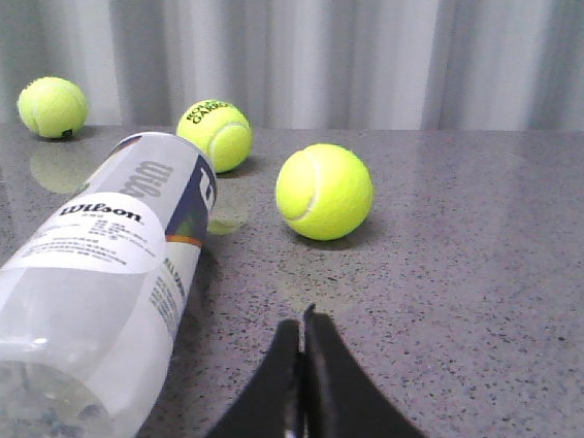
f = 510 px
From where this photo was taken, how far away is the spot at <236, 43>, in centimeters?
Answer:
60.0 centimetres
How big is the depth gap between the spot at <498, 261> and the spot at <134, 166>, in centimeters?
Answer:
6.1 centimetres
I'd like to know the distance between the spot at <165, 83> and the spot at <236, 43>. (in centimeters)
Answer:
10.2 centimetres
